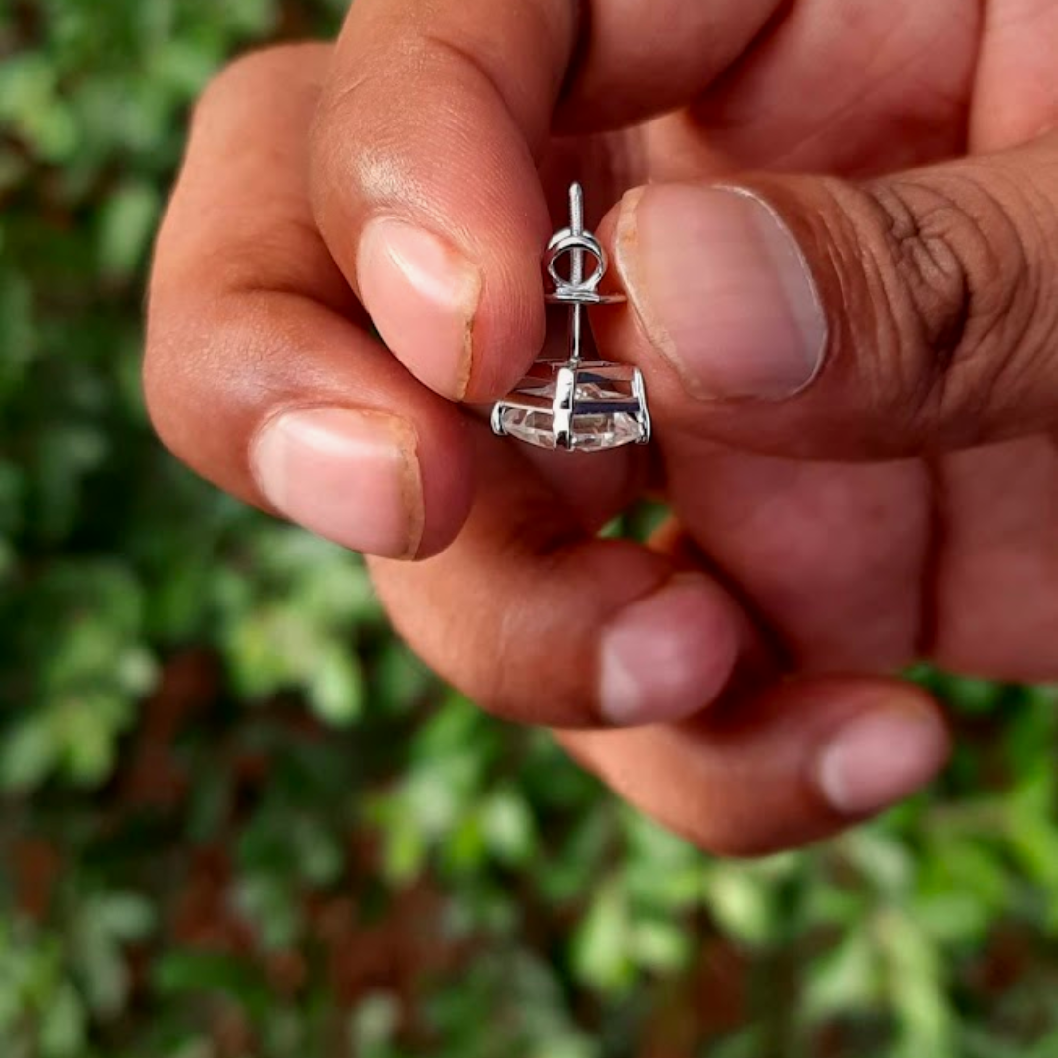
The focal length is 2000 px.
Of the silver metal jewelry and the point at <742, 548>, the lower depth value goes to the silver metal jewelry.
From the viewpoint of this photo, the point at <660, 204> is 4.5 in away.
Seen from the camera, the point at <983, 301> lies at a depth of 4.6 in.
